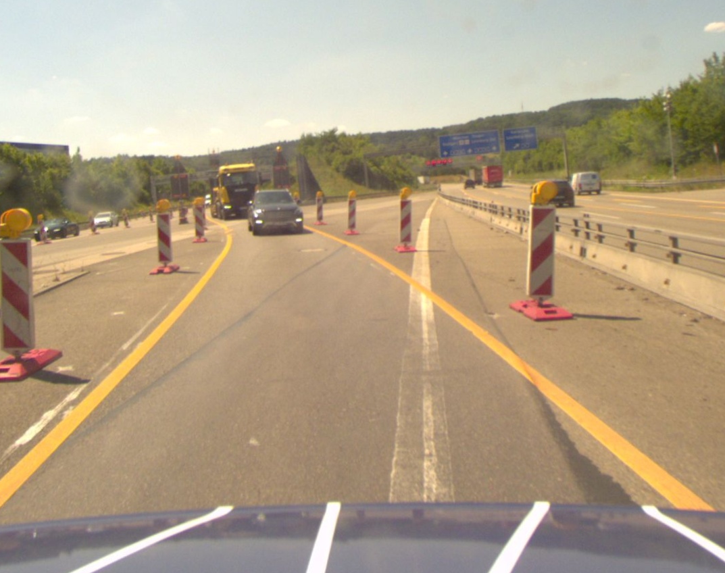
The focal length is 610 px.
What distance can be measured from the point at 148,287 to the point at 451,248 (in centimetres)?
747

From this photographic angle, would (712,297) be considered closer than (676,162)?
Yes

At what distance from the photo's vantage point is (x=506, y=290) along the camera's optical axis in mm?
9501

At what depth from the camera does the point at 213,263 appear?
1524 centimetres

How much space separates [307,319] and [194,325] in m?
1.51

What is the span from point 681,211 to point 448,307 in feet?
61.8

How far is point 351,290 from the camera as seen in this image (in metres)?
10.4

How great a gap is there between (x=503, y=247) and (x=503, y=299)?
6.55 meters

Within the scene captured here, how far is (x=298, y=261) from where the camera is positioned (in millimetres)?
14865

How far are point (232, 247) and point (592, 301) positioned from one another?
13.1 metres

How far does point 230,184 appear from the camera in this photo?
3867 centimetres

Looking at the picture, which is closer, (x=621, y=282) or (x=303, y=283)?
(x=621, y=282)

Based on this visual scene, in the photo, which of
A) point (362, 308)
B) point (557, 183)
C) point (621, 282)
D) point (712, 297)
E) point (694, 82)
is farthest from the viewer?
point (694, 82)

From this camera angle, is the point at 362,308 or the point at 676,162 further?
the point at 676,162

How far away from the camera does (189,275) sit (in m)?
13.2

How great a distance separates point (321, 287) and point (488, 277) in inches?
113

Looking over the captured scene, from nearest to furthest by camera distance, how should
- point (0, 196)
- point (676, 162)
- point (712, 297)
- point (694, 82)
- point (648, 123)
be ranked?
1. point (712, 297)
2. point (676, 162)
3. point (694, 82)
4. point (648, 123)
5. point (0, 196)

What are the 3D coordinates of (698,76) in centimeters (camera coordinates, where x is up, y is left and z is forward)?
(1957, -3076, 5582)

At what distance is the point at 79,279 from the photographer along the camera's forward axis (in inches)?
507

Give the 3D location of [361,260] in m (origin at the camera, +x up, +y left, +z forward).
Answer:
(0.66, 0.06, 14.01)

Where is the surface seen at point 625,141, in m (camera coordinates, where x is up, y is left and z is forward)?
(18.29, -32.37, 75.83)

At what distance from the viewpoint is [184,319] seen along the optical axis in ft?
28.4

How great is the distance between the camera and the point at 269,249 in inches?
698
